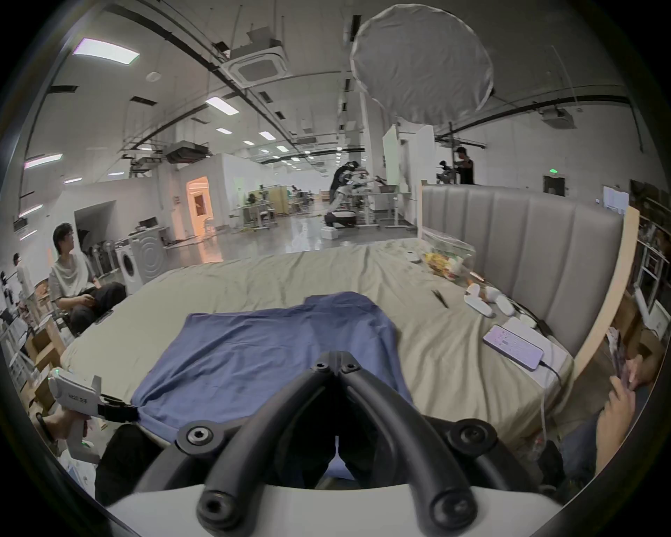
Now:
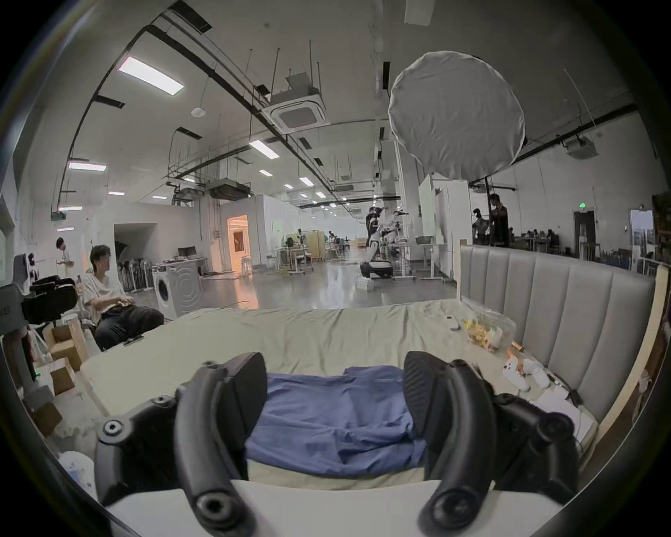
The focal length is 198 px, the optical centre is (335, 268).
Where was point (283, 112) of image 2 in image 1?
[243, 66]
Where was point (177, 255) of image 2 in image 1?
[138, 227]
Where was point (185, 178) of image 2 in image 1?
[140, 148]
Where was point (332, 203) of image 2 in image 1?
[295, 157]
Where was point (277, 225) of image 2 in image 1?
[238, 183]
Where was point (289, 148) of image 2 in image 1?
[249, 102]
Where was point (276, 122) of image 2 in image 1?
[235, 77]
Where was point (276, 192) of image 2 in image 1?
[236, 150]
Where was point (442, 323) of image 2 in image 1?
[403, 257]
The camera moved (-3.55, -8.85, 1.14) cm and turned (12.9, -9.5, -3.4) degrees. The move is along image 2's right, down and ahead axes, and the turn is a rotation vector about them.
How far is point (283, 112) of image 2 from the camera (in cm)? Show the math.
Match in image 1: (243, 66)
Lens distortion: too large to triangulate
Depth by eye ≈ 266.4 cm
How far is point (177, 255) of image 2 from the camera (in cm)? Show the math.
Match in image 1: (138, 227)
Lens distortion: too large to triangulate
Depth by eye ≈ 572.0 cm
